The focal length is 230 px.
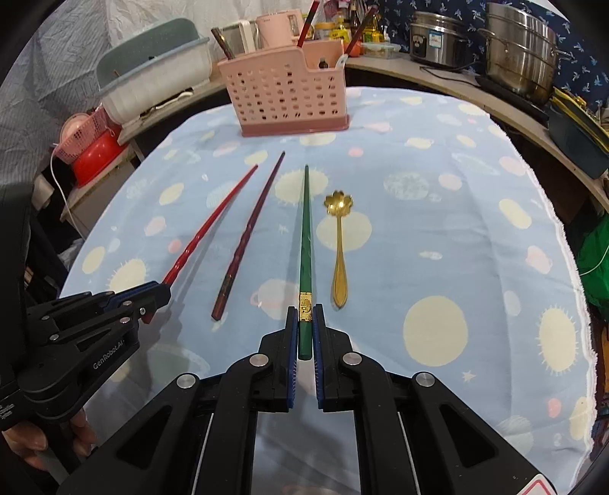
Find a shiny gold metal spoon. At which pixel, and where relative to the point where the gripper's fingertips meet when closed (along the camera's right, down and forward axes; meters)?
[338, 244], offset (0.028, -0.047, 0.080)

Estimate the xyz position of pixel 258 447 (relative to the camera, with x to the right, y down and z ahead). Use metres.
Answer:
(-0.033, 0.130, 0.118)

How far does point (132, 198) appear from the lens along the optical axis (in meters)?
0.33

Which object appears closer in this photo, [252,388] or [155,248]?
[252,388]

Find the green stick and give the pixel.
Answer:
(304,244)

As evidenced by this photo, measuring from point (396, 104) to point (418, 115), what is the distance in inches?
2.22

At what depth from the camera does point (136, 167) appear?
0.58 metres

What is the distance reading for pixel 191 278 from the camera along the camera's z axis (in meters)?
0.21

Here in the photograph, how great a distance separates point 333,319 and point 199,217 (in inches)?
7.70

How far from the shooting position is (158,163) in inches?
14.91

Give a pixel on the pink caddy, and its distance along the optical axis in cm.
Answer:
[285, 99], 29.7 cm

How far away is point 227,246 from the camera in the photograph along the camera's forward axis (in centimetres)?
22.6

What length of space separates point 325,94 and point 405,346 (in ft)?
1.08

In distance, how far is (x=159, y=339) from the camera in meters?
0.17

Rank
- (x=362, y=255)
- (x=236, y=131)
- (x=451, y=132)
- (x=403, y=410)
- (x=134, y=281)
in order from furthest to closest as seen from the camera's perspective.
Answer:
(x=236, y=131)
(x=451, y=132)
(x=134, y=281)
(x=362, y=255)
(x=403, y=410)

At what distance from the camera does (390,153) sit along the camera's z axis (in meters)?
0.27

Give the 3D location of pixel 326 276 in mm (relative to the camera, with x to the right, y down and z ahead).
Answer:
(17, 16, 191)

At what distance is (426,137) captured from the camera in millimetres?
284

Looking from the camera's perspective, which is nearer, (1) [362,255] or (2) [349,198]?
(1) [362,255]

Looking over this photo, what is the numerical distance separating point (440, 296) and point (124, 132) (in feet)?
2.76
